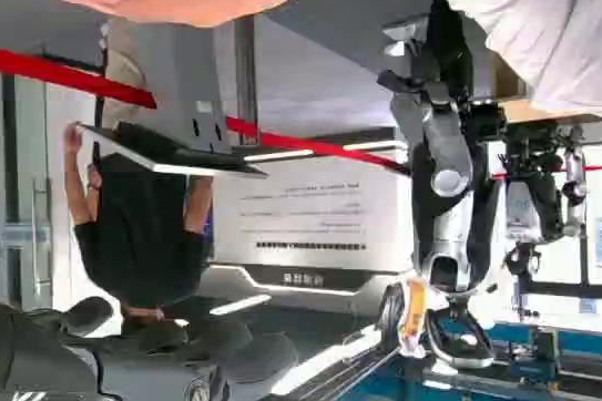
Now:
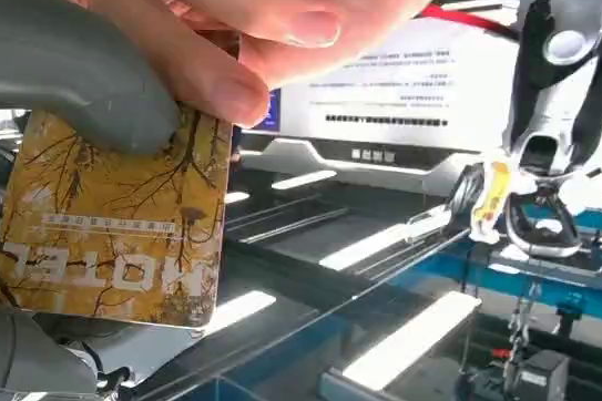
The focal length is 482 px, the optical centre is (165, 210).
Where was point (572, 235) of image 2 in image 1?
[487, 347]
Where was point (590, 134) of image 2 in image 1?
[481, 254]
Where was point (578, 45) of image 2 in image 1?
[456, 181]
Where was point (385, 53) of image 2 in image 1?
[304, 186]
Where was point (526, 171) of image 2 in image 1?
[436, 288]
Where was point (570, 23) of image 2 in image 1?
[447, 164]
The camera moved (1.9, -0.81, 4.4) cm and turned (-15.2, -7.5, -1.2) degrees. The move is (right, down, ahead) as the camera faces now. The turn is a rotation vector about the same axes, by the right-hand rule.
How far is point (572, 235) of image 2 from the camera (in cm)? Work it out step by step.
In image 1: (487, 347)
Lens distortion: too large to triangulate
Depth by eye ≈ 153.6 cm
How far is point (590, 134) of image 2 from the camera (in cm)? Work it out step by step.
In image 1: (481, 254)
Lens distortion: too large to triangulate
Depth by eye ≈ 133.0 cm
